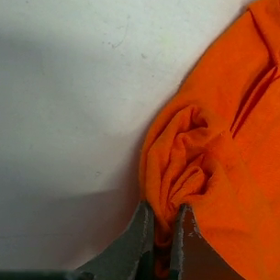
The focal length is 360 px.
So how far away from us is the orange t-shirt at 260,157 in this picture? 0.207 m.
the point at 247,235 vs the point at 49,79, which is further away The point at 247,235.
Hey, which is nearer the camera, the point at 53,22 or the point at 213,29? The point at 53,22.
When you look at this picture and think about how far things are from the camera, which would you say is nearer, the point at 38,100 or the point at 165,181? The point at 38,100.
